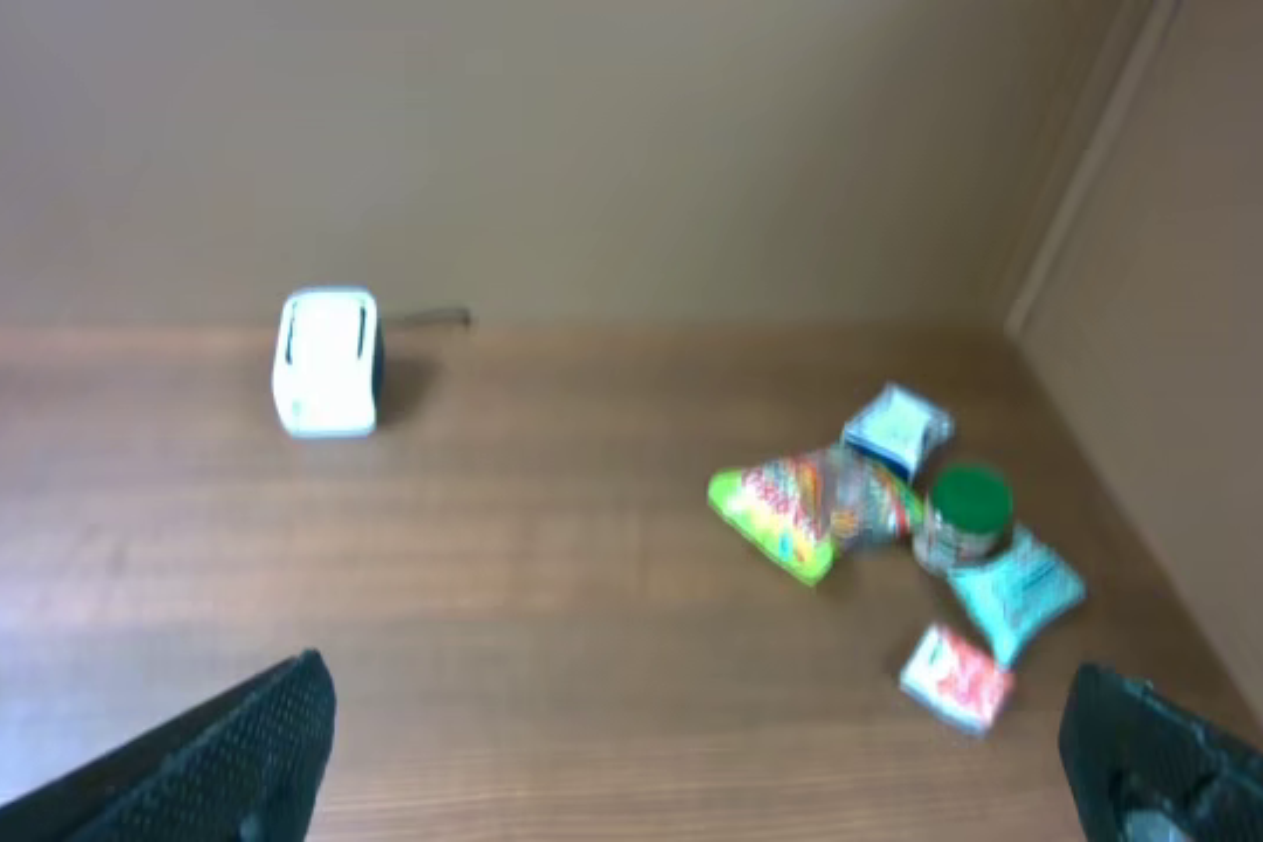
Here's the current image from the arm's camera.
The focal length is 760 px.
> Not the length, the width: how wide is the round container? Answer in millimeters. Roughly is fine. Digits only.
64
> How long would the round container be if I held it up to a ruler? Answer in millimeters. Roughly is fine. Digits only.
100
